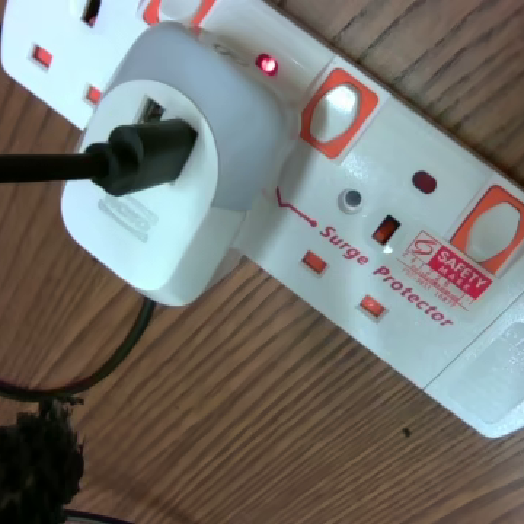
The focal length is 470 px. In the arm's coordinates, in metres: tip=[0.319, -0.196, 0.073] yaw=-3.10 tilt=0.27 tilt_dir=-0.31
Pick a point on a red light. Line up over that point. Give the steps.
Red light: pixel (268, 64)
Going straight down, the gripper lands at: (363, 316)
Gap right in the image ≈ -0.029 m
Gap up in the image ≈ 0.072 m
Image right, in the arm's axes = (cos(yaw), sin(yaw)) = (cos(-3.10), sin(-3.10)) = (-0.999, -0.042)
Image up, in the arm's axes = (-sin(yaw), cos(yaw)) = (0.042, -0.999)
Move = gap right · image right + gap up · image up = -0.029 · (-0.999, -0.042) + 0.072 · (0.042, -0.999) = (0.032, -0.071) m
Target = tip + move = (0.319, -0.196) + (0.032, -0.071) = (0.351, -0.267) m
Distance to move = √(0.032² + (-0.071)²) = 0.078 m
Already lined up (within 0.02 m)? 0.078 ≥ 0.02, so no
